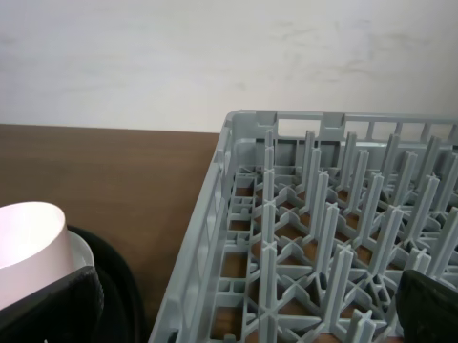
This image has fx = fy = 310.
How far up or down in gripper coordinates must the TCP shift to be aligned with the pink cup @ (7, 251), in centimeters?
It's 9.8 cm down.
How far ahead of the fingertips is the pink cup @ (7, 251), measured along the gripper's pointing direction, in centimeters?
Around 13.3 cm to go.
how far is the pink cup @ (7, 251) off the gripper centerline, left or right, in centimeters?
Roughly 20.3 cm to the left.
